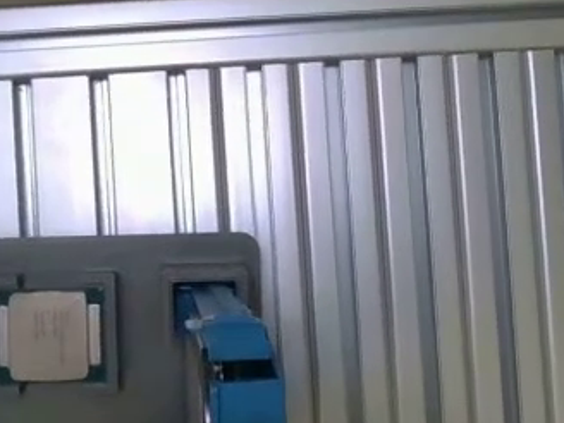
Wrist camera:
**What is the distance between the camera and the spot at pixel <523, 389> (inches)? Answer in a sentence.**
I'd estimate 14.2 inches.

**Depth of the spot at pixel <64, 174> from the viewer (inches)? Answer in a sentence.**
Its depth is about 13.0 inches.

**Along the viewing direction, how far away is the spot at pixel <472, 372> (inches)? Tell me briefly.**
Depth: 14.1 inches.

